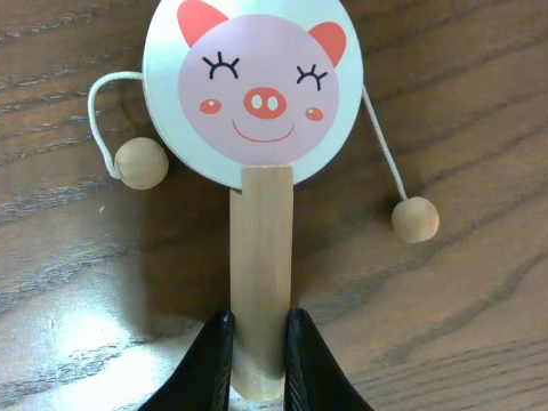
Need depth of the spot at 295,222 from the camera. Report lengths in cm.
Answer: Roughly 10.0 cm from the viewpoint.
From the camera's point of view, is the spot at 42,292 more than 20 cm away?
Answer: no
Determine whether the spot at 329,125 is located at a distance greater than 5 cm from the camera.
Answer: yes
the depth at the spot at 369,243 in cm?
Answer: The camera is 10.5 cm from the spot at 369,243.
need distance the spot at 109,367 to the spot at 383,199
Report lengths in cm.
Answer: Approximately 8.9 cm.
In this picture, how far from the camera is the spot at 109,367 in cm?
Answer: 10.0 cm, roughly.
What's the camera's distance to the spot at 383,199 in cm?
Answer: Estimated at 10.3 cm.
the depth at the spot at 500,357 in cm?
Answer: I'd say 11.8 cm.
